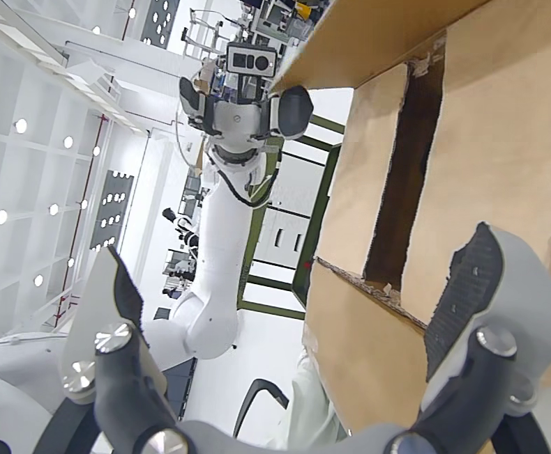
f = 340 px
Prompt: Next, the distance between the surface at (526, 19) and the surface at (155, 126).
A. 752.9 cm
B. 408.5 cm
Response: A. 752.9 cm

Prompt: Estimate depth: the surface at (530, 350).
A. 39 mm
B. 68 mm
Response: B. 68 mm

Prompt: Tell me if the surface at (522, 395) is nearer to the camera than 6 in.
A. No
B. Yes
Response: B. Yes

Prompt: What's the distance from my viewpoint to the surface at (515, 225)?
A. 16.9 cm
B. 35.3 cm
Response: A. 16.9 cm

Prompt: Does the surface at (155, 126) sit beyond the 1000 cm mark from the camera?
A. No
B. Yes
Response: A. No

